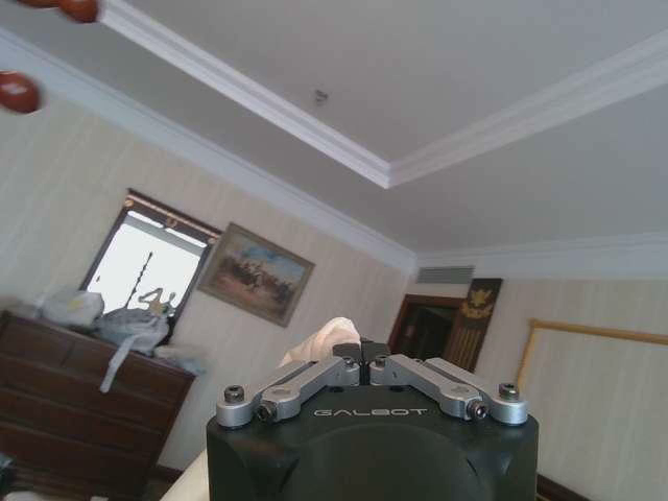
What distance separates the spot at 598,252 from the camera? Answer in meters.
around 2.34 meters
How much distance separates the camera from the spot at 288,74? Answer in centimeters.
around 220 centimeters
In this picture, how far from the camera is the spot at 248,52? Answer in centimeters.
around 215 centimeters
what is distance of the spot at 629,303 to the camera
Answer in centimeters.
around 207 centimeters
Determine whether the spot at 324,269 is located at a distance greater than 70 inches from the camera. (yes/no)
yes
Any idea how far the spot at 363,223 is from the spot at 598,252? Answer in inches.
around 76 inches
